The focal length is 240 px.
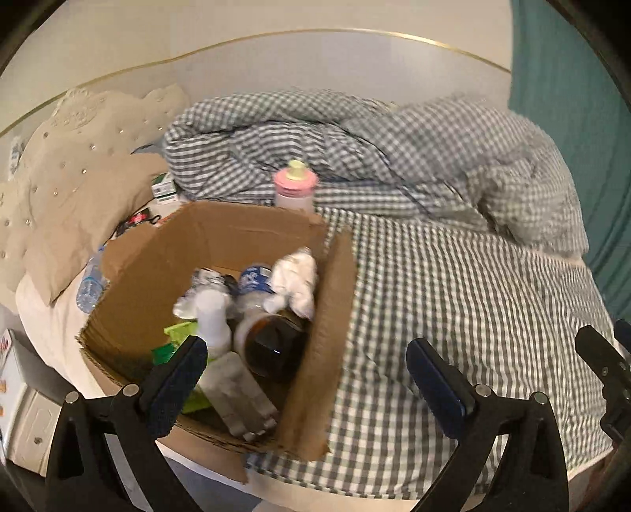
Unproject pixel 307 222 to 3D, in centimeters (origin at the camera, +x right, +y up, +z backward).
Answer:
(0.0, 6.4, -32.6)

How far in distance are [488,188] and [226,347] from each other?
2.041ft

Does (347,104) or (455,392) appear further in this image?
(347,104)

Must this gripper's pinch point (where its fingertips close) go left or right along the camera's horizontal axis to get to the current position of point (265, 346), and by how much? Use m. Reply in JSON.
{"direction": "left", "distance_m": 0.050}

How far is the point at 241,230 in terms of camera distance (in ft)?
1.212

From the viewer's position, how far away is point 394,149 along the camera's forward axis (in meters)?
0.442

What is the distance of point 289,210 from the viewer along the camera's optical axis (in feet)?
1.068

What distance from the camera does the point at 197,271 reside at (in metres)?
0.307

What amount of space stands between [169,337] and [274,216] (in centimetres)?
25.4

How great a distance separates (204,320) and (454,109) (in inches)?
23.18

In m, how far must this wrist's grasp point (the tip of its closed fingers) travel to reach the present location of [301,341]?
0.155

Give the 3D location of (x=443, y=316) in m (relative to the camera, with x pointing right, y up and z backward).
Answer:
(0.233, -0.079, -0.364)

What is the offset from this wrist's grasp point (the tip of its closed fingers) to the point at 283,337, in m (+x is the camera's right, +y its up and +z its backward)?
(-0.027, -0.046, -0.149)

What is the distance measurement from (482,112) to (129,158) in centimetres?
110.7

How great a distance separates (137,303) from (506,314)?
0.625 m

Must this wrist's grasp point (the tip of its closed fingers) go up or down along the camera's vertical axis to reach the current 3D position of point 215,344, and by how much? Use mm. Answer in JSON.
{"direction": "down", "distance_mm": 52}

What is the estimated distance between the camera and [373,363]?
12.49 inches

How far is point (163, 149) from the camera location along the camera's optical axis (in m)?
0.461

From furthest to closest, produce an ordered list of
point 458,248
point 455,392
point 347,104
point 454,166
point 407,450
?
point 347,104
point 458,248
point 454,166
point 407,450
point 455,392

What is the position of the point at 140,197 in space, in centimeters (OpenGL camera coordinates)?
(-52.9, 23.0, -61.9)

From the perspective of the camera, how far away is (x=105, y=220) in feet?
1.715

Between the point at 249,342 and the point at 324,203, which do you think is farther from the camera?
the point at 324,203

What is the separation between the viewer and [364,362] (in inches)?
12.47

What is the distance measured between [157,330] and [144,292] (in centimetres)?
6.7

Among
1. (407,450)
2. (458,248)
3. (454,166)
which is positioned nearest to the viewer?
(407,450)

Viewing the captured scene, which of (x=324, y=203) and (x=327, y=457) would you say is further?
(x=324, y=203)

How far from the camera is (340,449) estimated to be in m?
0.235
